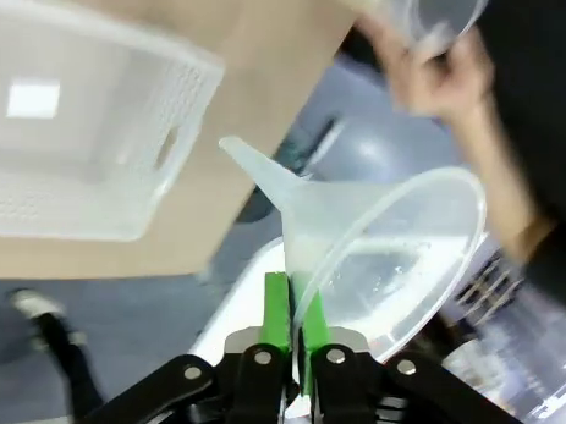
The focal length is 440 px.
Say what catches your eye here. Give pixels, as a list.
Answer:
- clear funnel (373, 257)

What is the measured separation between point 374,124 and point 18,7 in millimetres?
2380

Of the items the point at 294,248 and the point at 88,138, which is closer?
the point at 294,248

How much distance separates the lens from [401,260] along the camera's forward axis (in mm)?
179

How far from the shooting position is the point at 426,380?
9.7 cm

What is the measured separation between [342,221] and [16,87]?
1.193ft

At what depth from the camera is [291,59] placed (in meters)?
0.520

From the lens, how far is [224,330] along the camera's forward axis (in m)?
0.907

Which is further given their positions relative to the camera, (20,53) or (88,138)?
(88,138)

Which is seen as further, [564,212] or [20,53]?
[564,212]

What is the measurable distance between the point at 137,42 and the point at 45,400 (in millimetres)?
2631

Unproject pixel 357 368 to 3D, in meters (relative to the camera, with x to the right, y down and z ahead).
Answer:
(0.018, 0.037, 0.100)

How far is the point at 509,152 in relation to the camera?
491mm

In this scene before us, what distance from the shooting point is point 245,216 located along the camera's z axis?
1.544m

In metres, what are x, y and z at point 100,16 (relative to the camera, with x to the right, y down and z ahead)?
(-0.167, -0.177, 0.354)

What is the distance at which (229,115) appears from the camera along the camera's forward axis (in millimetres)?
526

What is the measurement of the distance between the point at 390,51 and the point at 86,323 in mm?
2054

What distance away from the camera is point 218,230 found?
2.174 feet
